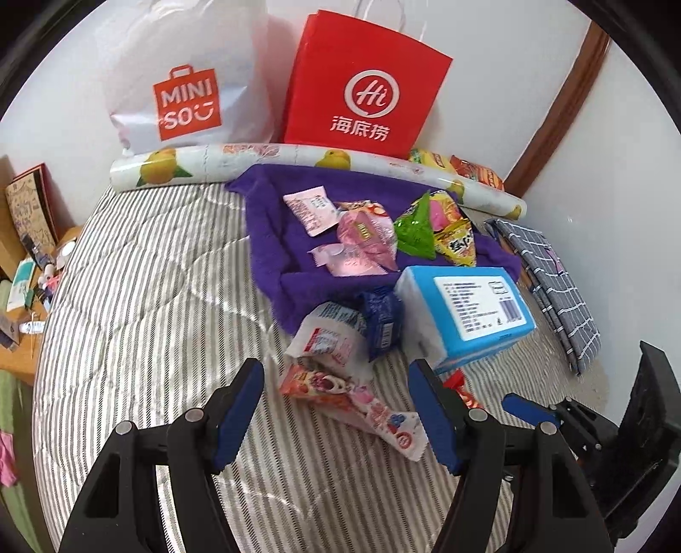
The front-to-back separation from the surface at (219, 483) back to the surface at (220, 202) is 6.6 in.
Of the pair the surface at (372, 286) and the surface at (364, 243), the one farther out is the surface at (364, 243).
The camera sees the surface at (317, 325) at a depth of 8.2 in.
Between the surface at (416, 332) and the surface at (473, 126), the one closer to the camera is the surface at (416, 332).
